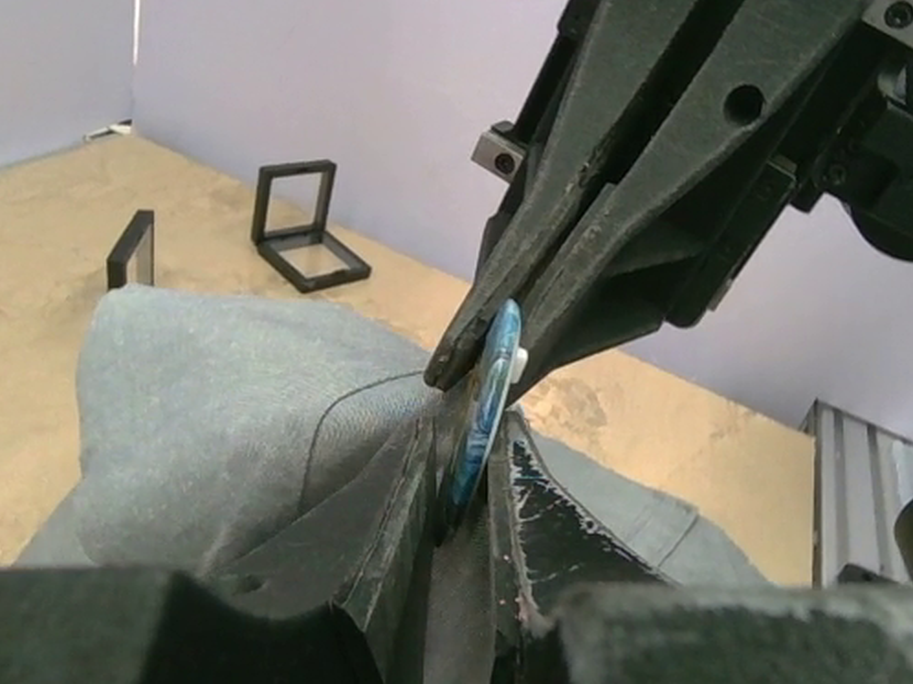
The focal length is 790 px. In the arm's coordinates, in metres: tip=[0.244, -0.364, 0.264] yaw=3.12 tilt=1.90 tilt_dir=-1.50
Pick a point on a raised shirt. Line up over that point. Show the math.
Raised shirt: pixel (213, 400)
Going straight down, the gripper lands at: (465, 428)
Offset right in the image ≈ -0.057 m
Offset up in the image ≈ 0.041 m
Image right, in the arm's axes = (cos(yaw), sin(yaw)) = (cos(3.12), sin(3.12)) = (-1.000, 0.022)
Image up, in the arm's axes = (-sin(yaw), cos(yaw)) = (-0.022, -1.000)
Move = offset right × image right + offset up × image up = -0.057 × (-1.000, 0.022) + 0.041 × (-0.022, -1.000) = (0.056, -0.042) m
Target = tip + move = (0.244, -0.364) + (0.056, -0.042) = (0.300, -0.406) m
Length of the move = √(0.056² + (-0.042)²) = 0.070 m
Lined up before the move (within 0.02 m)? 0.070 ≥ 0.02, so no
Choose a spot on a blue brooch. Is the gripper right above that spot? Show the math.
Blue brooch: pixel (488, 384)
Going straight down, the gripper lands at: (465, 428)
Offset right in the image ≈ -0.001 m
Offset up in the image ≈ -0.013 m, ignoring height (the point only appears above the landing spot because of the viewpoint)
Image right, in the arm's axes = (cos(yaw), sin(yaw)) = (cos(3.12), sin(3.12)) = (-1.000, 0.022)
Image up, in the arm's axes = (-sin(yaw), cos(yaw)) = (-0.022, -1.000)
Move = offset right × image right + offset up × image up = -0.001 × (-1.000, 0.022) + (-0.013) × (-0.022, -1.000) = (0.001, 0.013) m
Target = tip + move = (0.244, -0.364) + (0.001, 0.013) = (0.245, -0.351) m
Length of the move = √(0.001² + 0.013²) = 0.013 m
Lined up (within 0.02 m)? 0.013 < 0.02, so yes
